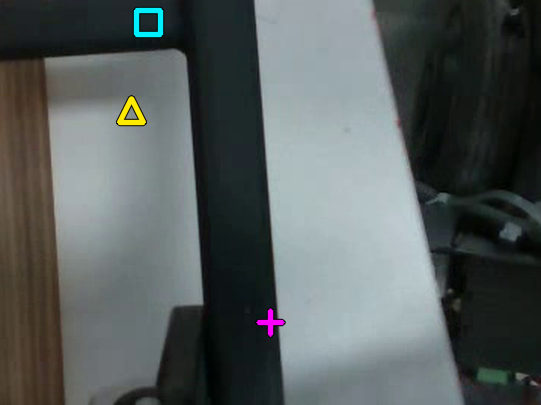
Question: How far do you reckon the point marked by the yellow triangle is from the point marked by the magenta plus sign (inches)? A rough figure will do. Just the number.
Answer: 4

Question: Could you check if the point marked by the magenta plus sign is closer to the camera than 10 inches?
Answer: Yes.

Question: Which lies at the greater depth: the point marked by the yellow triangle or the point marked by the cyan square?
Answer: point marked by the yellow triangle

